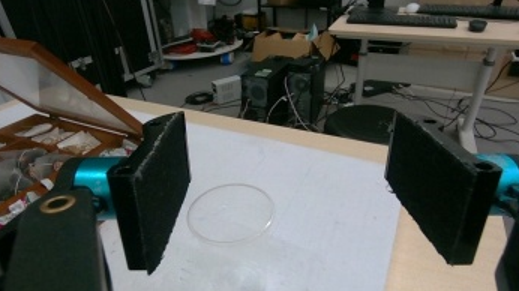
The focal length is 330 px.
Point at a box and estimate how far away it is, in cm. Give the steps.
Pixel: (285, 42)
Edge pixels: (253, 45), (334, 43)
Size in the image = √((334 − 253)² + (45 − 43)²) = 81 px
Real size ≈ 68.0 cm
Depth = focal length × real size ÷ size in the image = 330 × 68.0 ÷ 81 = 277.0 cm
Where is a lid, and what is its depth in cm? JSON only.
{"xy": [11, 63], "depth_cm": 34.7}
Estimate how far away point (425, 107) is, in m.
2.133
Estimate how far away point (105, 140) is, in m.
0.470
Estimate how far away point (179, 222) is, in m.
0.385
